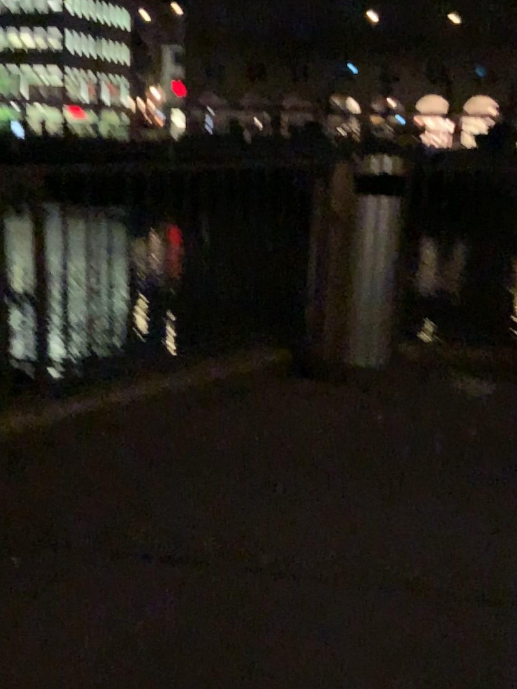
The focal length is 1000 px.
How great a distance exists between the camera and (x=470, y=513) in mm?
3547

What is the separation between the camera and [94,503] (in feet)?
11.7

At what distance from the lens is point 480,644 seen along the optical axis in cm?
261

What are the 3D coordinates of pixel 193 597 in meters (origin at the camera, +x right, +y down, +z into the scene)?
(-0.18, 0.72, 2.83)

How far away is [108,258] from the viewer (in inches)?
175

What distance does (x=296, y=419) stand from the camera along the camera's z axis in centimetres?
457

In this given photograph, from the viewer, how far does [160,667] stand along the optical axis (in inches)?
97.6

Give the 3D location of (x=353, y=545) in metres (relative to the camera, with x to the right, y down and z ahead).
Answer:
(0.31, 0.65, 3.21)

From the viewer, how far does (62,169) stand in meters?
4.14

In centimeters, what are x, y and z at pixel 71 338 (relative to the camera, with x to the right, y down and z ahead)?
(-82, -2, 435)

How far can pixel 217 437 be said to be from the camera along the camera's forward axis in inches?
168

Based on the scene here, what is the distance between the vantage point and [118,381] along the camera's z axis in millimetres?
4678
